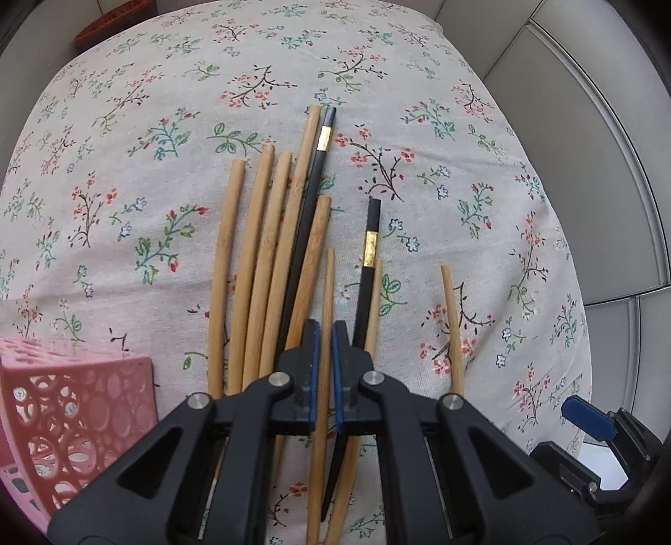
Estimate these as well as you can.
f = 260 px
camera to the floral tablecloth at pixel <126, 189> distance pls
(a) 12.5 cm
(b) 3.5 cm
(c) 6.6 cm
(d) 1.8 cm
a
How far from the camera would you say the thin wooden chopstick at pixel <328, 285> is?
(a) 13.0 cm
(b) 89.6 cm
(c) 47.1 cm
(d) 24.7 cm
a
please estimate depth for the spot at <357, 210>
(a) 14.3 cm
(b) 6.9 cm
a
